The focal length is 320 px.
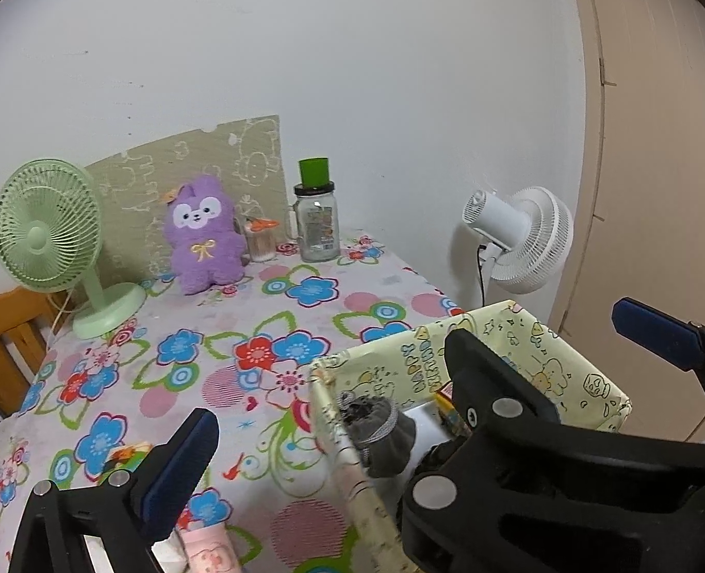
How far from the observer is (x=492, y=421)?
0.191 feet

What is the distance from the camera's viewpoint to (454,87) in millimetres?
669

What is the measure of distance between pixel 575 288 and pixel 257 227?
1.190m

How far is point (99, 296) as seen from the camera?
1.499ft

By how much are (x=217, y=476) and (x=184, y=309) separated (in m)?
0.325

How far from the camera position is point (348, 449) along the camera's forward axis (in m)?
0.152

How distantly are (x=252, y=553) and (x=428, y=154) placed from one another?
82.0cm

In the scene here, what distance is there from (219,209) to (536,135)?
94.3 cm

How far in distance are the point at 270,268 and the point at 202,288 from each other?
134 millimetres

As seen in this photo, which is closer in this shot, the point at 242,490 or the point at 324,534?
the point at 324,534

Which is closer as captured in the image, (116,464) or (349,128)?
(116,464)

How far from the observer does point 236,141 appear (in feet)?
1.857

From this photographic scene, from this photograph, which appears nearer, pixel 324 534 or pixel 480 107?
pixel 324 534

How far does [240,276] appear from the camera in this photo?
55.0 centimetres

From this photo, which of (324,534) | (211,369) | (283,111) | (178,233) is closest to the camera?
(324,534)

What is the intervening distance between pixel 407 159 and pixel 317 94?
265 mm

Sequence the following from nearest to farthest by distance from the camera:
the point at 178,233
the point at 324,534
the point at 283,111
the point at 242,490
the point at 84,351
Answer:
1. the point at 324,534
2. the point at 242,490
3. the point at 84,351
4. the point at 178,233
5. the point at 283,111

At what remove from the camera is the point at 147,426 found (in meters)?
0.271

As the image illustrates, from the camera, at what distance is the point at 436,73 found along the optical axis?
0.637 meters

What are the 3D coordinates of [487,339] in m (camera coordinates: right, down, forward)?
(0.124, 0.046, 0.271)

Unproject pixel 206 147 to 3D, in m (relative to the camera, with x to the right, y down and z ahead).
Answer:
(-0.288, -0.286, 0.547)

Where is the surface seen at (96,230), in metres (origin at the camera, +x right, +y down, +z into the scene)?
(-0.383, -0.098, 0.360)

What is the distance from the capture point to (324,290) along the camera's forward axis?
503mm
